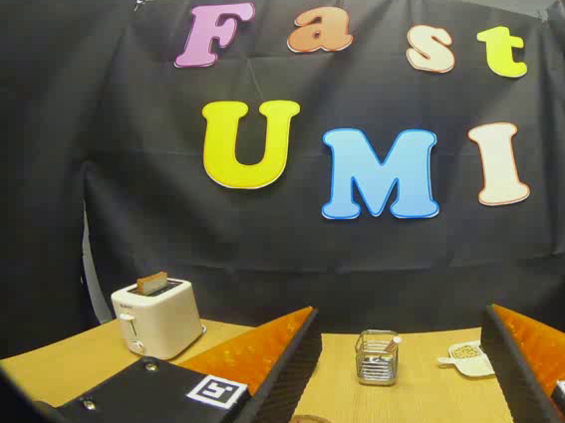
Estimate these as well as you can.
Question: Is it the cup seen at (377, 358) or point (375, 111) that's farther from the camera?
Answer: Point (375, 111) is the more distant one.

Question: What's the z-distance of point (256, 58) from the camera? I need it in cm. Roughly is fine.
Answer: It's roughly 104 cm from the lens.

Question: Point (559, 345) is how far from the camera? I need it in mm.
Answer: Somewhere near 79 mm.

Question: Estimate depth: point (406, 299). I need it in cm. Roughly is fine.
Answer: It's roughly 81 cm from the lens.

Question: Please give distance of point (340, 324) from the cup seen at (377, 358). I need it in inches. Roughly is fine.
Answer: Around 14 in, point to point.

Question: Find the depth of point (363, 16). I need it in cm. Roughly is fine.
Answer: About 93 cm from the camera.

